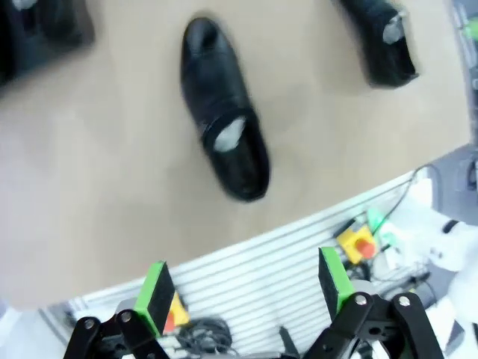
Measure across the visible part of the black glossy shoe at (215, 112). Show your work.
Real span ~ 8.0 cm
Edge pixels: (194, 120), (249, 100)
Span in the image = sqrt((249 - 194)**2 + (120 - 100)**2) = 59 px
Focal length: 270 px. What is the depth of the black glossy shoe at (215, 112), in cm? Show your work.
Depth = focal length * real span / span in the image = 270 * 8.0 / 59 = 36.6 cm
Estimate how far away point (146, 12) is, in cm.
34.2
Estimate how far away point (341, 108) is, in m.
0.437
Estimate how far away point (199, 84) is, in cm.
34.4
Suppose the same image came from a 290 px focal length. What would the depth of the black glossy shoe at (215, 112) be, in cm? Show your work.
Depth = focal length * real span / span in the image = 290 * 8.0 / 59 = 39.3 cm
